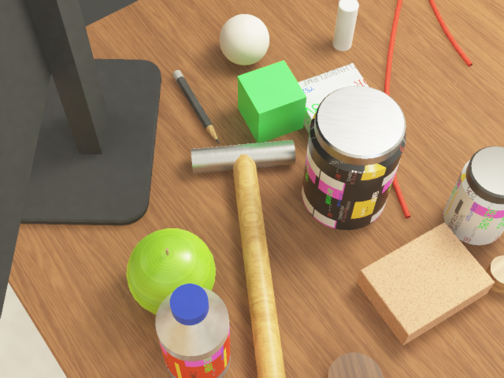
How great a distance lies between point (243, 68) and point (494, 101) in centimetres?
29.5

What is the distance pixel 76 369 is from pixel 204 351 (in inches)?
6.12

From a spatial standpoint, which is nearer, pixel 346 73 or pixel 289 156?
pixel 289 156

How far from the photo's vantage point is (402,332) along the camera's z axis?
2.200 ft

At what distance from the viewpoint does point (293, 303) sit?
705 millimetres

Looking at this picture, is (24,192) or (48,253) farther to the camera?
(48,253)

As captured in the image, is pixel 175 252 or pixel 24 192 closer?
pixel 24 192

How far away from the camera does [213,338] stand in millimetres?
582

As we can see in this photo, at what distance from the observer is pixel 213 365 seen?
618mm

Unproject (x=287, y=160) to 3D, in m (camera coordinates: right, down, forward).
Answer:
(0.037, -0.031, 0.771)

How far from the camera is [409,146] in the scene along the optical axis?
804mm

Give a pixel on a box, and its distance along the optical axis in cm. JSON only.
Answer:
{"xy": [424, 283], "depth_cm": 68.6}

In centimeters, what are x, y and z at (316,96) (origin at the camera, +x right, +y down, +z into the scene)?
(7.2, -10.3, 80.2)

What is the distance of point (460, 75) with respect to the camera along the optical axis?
0.858 meters

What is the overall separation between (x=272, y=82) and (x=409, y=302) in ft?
0.898

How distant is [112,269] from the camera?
72.2 centimetres

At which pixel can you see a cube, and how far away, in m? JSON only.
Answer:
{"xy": [271, 101], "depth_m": 0.764}

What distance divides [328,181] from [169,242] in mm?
158

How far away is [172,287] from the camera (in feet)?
2.100
